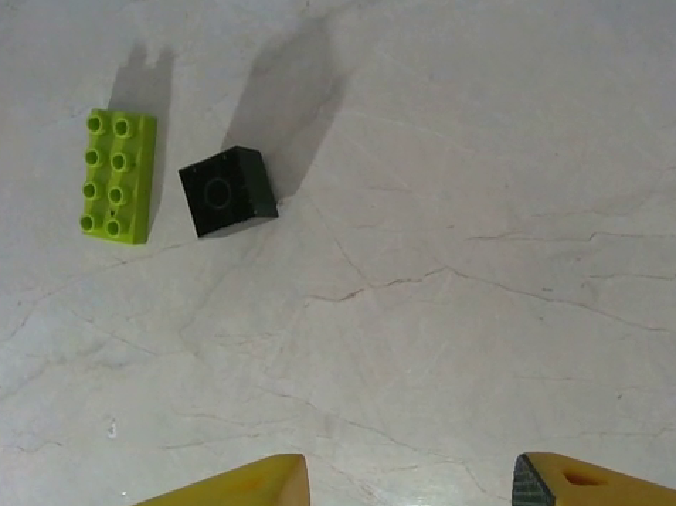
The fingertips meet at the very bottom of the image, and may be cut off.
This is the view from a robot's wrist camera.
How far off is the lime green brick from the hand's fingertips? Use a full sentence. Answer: The straight-line distance between the gripper tips and the lime green brick is 9.4 inches.
